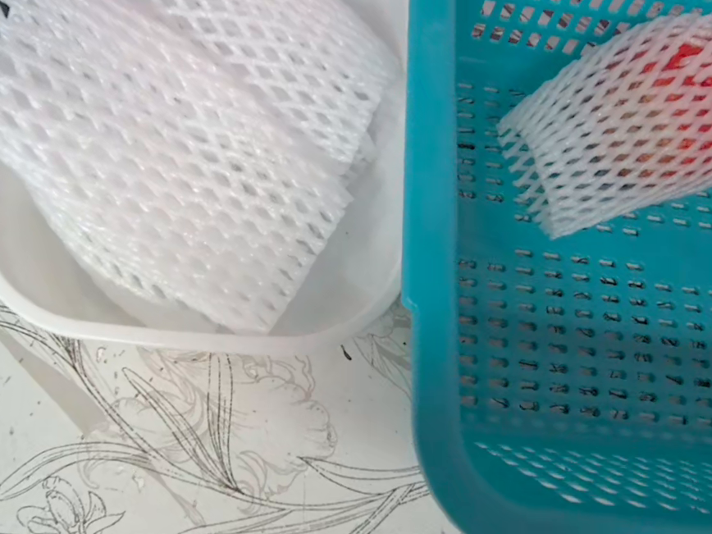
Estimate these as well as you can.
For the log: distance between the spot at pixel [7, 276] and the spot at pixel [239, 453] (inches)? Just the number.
4.5
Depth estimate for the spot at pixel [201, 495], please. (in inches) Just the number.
9.2
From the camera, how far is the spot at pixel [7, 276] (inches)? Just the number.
7.2
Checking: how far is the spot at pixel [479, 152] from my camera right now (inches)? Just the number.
12.0
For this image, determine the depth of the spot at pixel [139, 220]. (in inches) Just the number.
7.1
